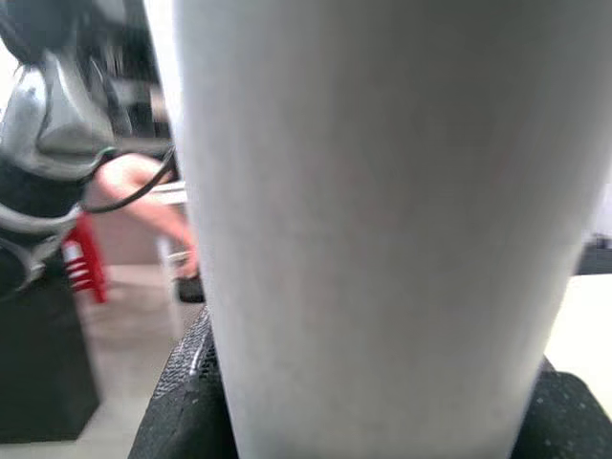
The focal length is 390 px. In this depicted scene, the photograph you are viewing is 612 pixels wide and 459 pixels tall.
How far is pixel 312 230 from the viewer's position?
0.167ft

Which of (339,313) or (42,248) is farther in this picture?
(42,248)

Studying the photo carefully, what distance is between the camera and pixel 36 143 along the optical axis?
22.6 centimetres

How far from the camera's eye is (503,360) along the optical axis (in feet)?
0.19

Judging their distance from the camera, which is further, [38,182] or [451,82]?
[38,182]

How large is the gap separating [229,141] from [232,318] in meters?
0.03

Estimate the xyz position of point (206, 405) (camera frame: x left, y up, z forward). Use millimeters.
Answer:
(16, -30, 64)

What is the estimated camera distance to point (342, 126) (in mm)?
46

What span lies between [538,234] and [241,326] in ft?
0.15

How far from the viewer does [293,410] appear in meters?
0.06

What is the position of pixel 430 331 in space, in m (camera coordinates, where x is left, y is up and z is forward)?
(-0.017, -0.015, 0.052)

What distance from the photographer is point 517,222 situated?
50 millimetres

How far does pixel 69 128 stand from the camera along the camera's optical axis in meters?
0.21

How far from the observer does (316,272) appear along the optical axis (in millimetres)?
52

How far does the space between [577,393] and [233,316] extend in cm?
6.0

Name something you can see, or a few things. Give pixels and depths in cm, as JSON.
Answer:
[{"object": "leg", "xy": [382, 230], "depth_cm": 4.9}]

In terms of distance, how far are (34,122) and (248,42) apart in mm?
227
